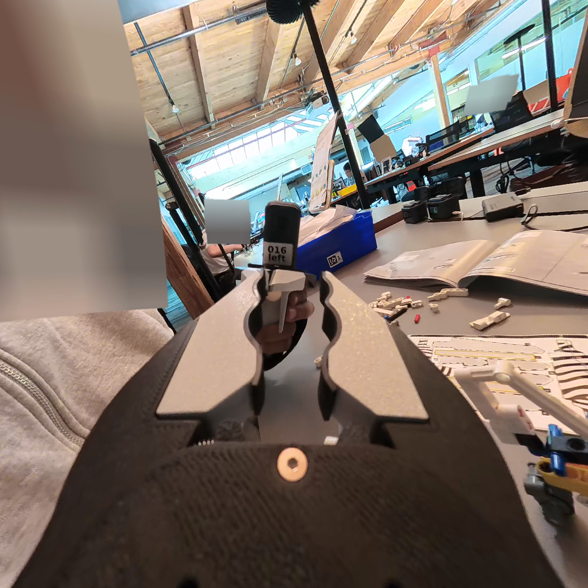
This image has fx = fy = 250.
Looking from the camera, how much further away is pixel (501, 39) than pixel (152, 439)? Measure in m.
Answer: 4.747 metres.
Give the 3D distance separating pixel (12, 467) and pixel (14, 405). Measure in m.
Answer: 0.041 metres.
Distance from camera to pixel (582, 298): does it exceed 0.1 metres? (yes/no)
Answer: Yes.
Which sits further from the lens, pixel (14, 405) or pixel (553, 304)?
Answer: Pixel (553, 304).
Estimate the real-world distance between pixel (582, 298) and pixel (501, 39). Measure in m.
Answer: 7.717 metres.
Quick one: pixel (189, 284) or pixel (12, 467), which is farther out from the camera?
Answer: Pixel (189, 284).
